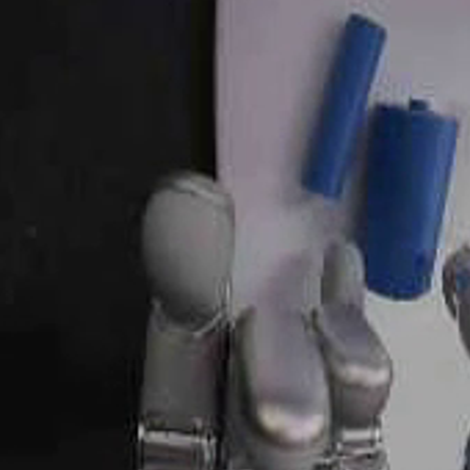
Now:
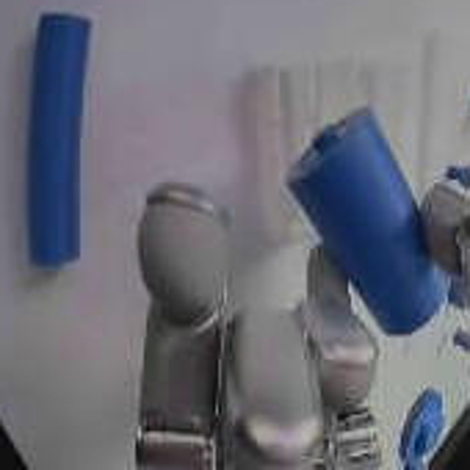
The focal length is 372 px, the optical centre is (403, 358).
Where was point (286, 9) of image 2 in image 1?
out of view
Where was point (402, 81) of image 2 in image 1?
out of view
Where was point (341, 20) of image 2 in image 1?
out of view
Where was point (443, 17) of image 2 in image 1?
out of view
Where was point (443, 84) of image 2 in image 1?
out of view
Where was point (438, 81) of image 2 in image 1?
out of view
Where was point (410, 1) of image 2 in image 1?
out of view
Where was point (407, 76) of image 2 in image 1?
out of view
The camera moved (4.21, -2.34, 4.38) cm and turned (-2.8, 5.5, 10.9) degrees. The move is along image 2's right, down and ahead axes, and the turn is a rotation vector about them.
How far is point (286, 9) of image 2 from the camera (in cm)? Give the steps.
Match in image 1: out of view, so can't triangulate
Estimated depth ≈ 11.0 cm
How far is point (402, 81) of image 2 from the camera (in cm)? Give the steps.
Match in image 1: out of view, so can't triangulate
Estimated depth ≈ 17.4 cm
